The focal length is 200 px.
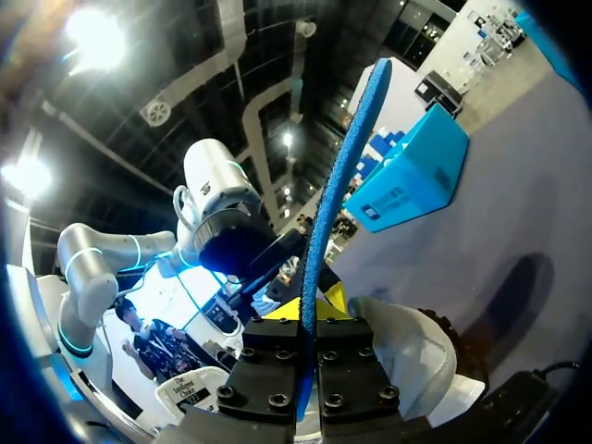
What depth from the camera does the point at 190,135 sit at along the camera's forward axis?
4.028 meters

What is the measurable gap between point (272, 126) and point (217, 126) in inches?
81.23

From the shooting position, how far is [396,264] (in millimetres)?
354

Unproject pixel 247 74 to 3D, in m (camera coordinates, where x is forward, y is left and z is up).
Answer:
(3.768, 1.618, 4.033)

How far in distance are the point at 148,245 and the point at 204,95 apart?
494.8 cm

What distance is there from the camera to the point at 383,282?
34.4 cm

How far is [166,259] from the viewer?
0.525m

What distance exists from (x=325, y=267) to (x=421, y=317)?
0.121m

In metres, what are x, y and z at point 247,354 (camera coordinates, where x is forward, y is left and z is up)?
(0.063, 0.025, -0.051)

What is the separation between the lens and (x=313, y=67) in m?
4.848

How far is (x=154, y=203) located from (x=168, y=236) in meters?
5.695

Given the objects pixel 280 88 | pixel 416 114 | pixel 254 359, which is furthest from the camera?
pixel 280 88

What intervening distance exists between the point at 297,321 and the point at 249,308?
0.157 metres

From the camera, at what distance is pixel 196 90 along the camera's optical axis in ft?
10.544

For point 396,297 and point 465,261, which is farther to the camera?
point 396,297

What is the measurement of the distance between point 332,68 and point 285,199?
544.0cm

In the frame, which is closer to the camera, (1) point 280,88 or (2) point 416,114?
(2) point 416,114

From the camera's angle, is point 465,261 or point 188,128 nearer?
point 465,261

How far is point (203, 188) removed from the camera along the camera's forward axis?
0.796ft

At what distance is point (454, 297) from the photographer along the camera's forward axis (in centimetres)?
16.4

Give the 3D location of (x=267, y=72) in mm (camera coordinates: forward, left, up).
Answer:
(4072, 1144, 4316)

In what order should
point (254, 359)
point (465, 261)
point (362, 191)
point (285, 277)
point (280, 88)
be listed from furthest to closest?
point (280, 88) > point (285, 277) > point (362, 191) > point (465, 261) > point (254, 359)

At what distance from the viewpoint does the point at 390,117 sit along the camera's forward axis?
4.802 meters
